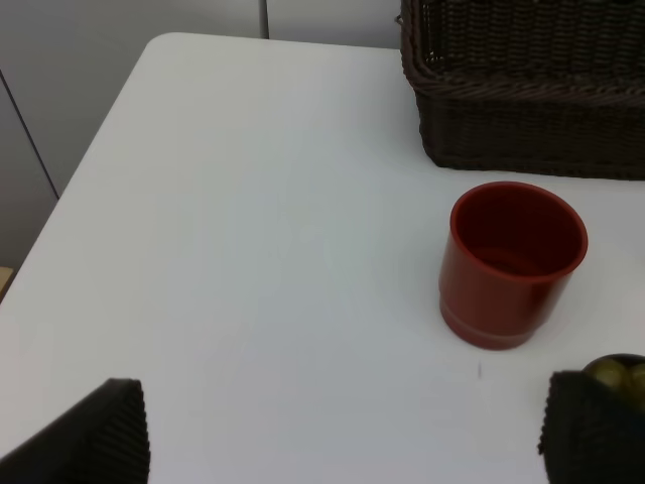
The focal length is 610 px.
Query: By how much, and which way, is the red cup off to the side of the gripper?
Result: 0.129 metres right
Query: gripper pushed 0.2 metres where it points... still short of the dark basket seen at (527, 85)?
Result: yes
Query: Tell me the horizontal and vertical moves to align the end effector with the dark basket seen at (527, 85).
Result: 0.139 metres right, then 0.010 metres up
